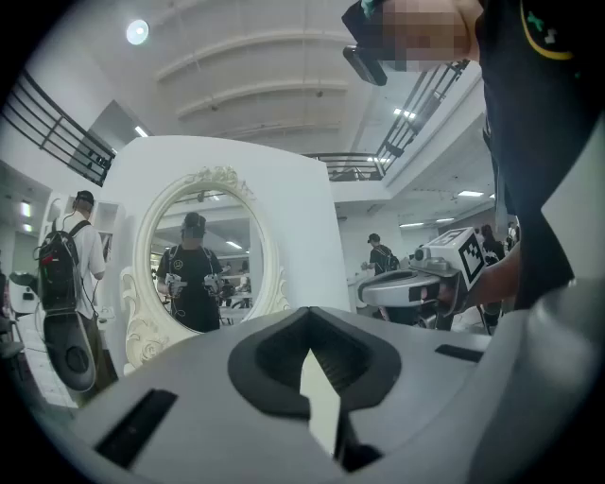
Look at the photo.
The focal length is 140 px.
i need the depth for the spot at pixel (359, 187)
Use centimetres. 301.3
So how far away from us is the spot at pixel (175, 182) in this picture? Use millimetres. 384
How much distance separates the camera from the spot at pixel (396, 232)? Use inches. 153.9
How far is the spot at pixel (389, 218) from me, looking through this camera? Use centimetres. 398.9
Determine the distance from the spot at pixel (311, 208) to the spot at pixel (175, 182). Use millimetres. 853
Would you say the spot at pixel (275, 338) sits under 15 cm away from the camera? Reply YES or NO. YES
